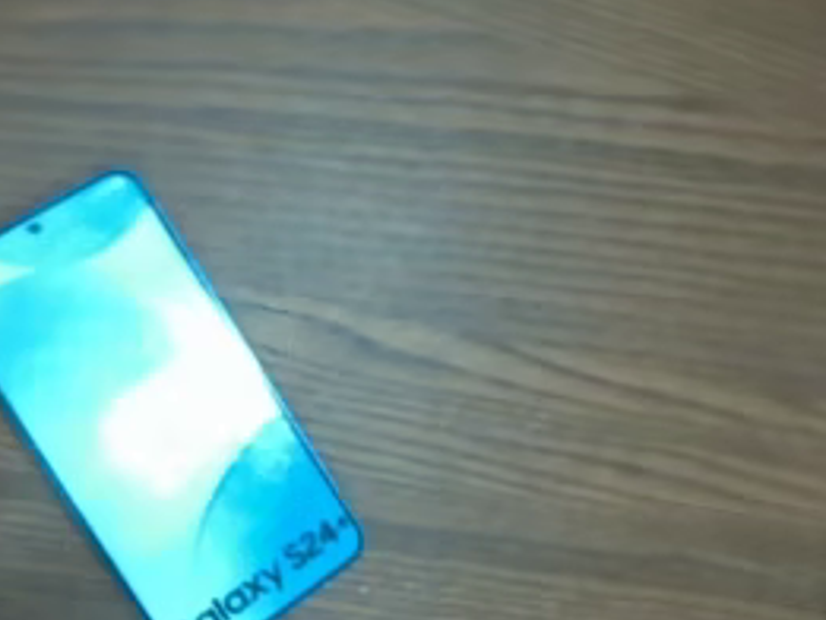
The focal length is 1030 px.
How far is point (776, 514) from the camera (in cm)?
42.8
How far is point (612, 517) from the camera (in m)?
0.403
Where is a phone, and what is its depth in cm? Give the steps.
Location: (99, 333)
Edges: (24, 219), (280, 611)
Size in pixels = √((280 − 24)² + (611 − 219)²) = 468 px
Physical size ≈ 15.6 cm
Distance from the camera = focal length × physical size ÷ size in pixels = 1030 × 15.6 ÷ 468 = 34.3 cm
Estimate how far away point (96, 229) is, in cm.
34.2
